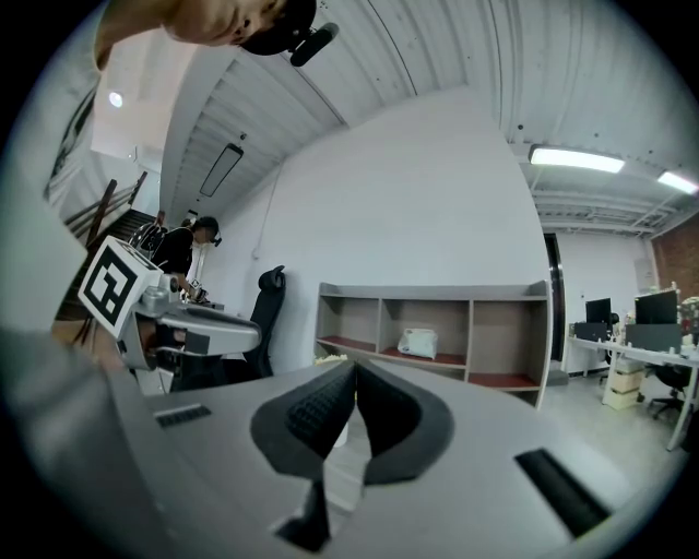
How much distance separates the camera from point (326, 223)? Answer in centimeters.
102.8 centimeters.
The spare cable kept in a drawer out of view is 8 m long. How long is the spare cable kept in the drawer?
The spare cable is 8 m long.
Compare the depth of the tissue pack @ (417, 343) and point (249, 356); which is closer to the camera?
The tissue pack @ (417, 343).
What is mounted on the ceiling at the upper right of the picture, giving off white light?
Bright rectangular ceiling lights
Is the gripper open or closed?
The gripper is closed, with its fingertips together.
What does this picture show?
A fisheye view from a gripper in an office-like room with a pale wall, furniture and people on the left side.
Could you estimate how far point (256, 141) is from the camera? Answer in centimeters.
Depth: 141.7 centimeters.
